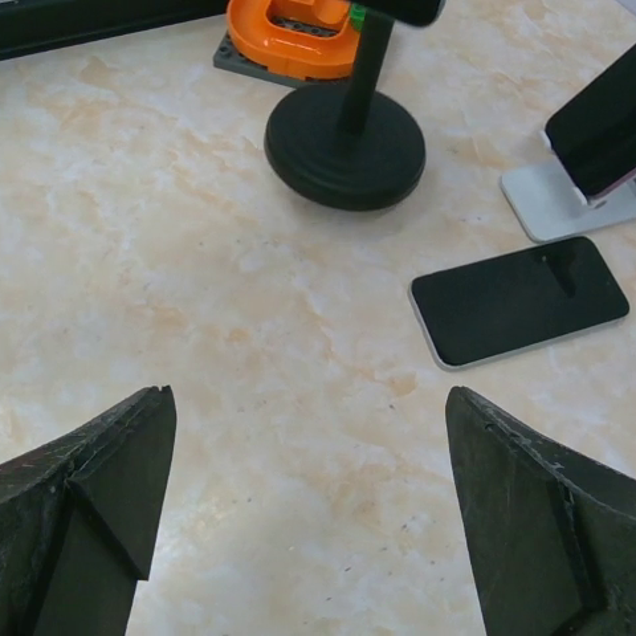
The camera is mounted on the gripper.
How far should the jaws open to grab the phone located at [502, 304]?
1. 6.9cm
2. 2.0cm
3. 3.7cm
1
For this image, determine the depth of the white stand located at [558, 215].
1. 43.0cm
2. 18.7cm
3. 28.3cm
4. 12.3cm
1
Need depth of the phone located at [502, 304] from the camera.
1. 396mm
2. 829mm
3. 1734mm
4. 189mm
1
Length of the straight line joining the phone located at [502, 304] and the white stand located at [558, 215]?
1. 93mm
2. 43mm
1
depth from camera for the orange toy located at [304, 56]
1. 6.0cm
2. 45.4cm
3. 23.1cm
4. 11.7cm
2
